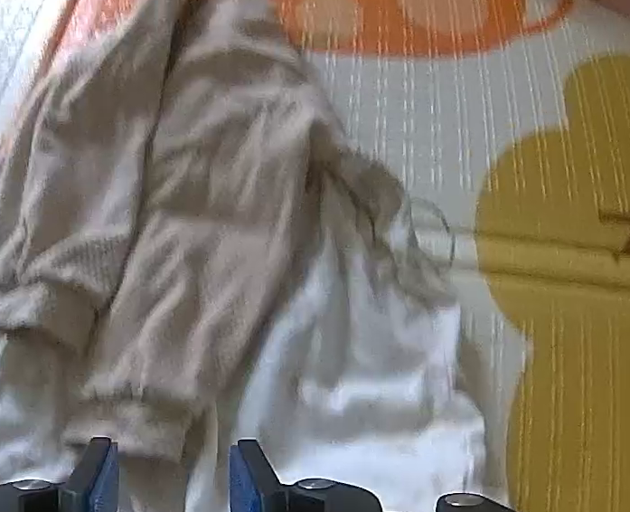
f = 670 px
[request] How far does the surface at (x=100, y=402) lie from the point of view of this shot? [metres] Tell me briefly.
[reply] The distance between the lens and the surface at (x=100, y=402) is 0.299 m.
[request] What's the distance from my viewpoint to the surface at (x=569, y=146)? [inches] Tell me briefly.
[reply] Seen from the camera, the surface at (x=569, y=146) lies at a depth of 16.1 in.
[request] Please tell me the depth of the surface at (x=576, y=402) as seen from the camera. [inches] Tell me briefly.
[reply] In this image, the depth of the surface at (x=576, y=402) is roughly 13.1 in.
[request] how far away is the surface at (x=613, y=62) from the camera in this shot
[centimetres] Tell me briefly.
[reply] Looking through the camera, the surface at (x=613, y=62) is about 44.7 cm away.
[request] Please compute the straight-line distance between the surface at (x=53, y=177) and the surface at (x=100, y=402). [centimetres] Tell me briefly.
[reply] Measured point to point, the surface at (x=53, y=177) and the surface at (x=100, y=402) are 12.5 cm apart.
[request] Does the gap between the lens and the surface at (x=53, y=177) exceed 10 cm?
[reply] yep
